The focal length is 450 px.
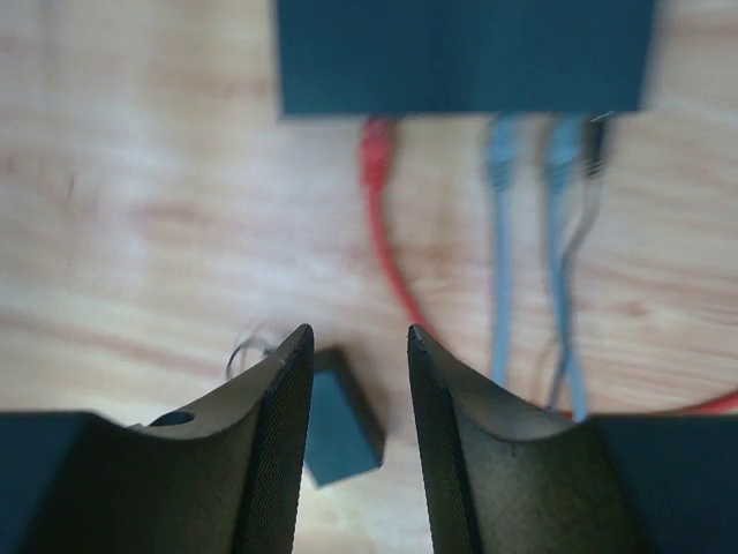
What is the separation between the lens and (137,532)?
0.04m

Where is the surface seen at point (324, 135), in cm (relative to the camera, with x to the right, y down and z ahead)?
(-2.0, -7.1, 22.7)

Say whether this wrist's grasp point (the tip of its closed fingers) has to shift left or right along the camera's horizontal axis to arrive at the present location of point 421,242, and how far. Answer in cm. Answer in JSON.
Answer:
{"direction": "right", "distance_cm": 3.2}

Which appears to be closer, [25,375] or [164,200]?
[164,200]

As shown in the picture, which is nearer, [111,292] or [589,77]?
[589,77]

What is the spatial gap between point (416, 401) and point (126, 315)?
0.773 ft

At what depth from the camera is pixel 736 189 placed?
7.99 inches

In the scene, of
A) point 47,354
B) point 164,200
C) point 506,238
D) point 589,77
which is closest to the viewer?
point 589,77

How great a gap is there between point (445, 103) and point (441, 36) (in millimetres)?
26

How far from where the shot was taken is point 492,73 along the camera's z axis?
0.18 m

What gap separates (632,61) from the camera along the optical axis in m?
0.17

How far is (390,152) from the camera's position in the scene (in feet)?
0.73

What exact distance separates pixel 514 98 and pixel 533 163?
42mm

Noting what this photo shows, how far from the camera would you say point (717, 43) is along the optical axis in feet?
0.61

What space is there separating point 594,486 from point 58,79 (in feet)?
0.99

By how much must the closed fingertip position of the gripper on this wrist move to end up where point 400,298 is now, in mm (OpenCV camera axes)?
(22, -7, 101)

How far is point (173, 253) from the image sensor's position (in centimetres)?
26.6

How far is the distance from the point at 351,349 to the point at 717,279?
193mm

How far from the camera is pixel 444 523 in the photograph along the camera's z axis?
8.4 cm

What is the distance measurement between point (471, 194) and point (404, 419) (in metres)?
0.14

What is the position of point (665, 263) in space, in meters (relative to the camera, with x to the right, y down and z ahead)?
(0.150, -0.006, 0.219)

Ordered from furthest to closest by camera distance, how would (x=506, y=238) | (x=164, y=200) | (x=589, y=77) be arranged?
(x=164, y=200), (x=506, y=238), (x=589, y=77)

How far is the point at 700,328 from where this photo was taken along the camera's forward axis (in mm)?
227

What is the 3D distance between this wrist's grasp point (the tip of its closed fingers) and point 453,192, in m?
0.11

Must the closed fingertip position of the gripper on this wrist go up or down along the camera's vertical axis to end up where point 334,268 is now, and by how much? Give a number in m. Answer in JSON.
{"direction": "up", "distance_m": 0.024}

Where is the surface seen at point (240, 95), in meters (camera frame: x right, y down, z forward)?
(-0.063, -0.092, 0.227)

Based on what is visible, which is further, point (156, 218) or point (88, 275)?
point (88, 275)
